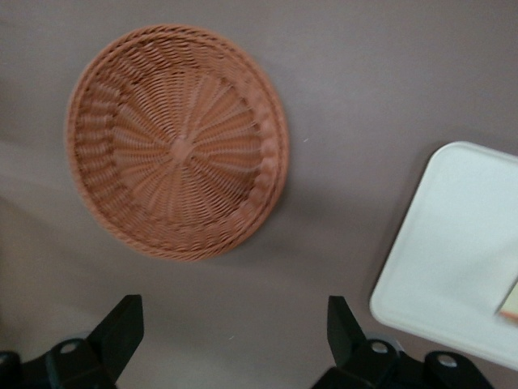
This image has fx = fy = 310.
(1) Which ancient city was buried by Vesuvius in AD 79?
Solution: Pompeii was buried when Mount Vesuvius erupted in AD 79.
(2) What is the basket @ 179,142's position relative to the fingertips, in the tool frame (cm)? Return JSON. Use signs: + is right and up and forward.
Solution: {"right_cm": -9.9, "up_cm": 8.4, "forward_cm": 28.7}
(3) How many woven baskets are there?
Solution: Just one
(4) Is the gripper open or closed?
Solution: The gripper is open.
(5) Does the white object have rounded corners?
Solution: Yes, it does
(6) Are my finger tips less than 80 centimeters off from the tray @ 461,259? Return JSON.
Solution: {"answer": true}
